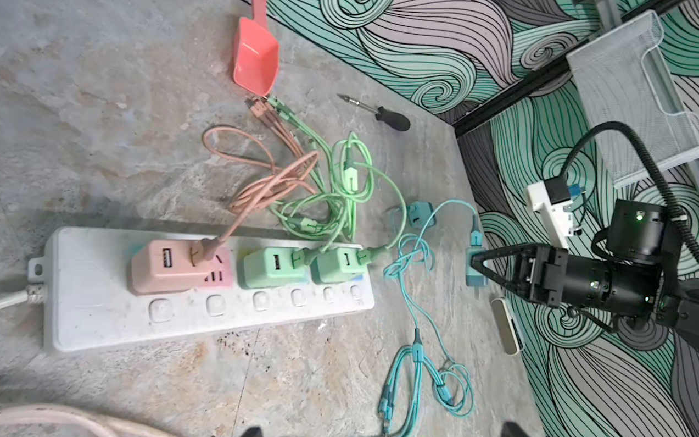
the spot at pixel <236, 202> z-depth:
0.39m
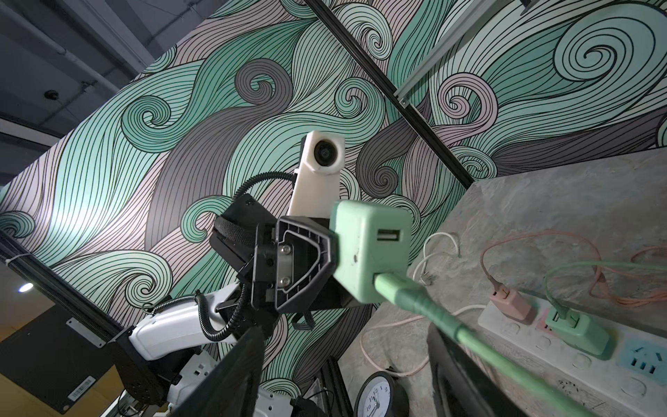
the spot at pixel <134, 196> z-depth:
0.63m
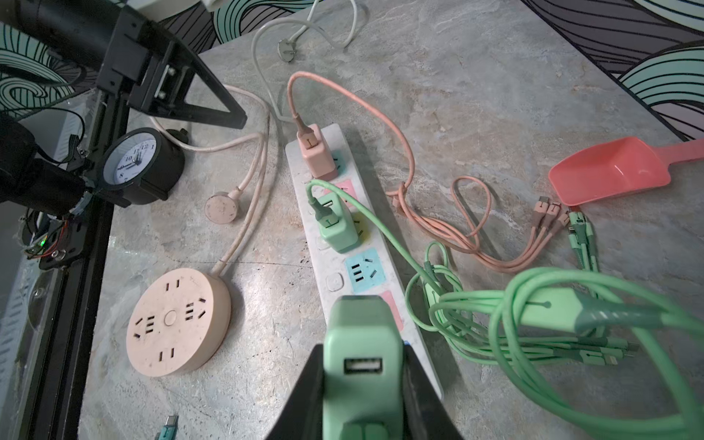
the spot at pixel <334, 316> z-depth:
0.09m
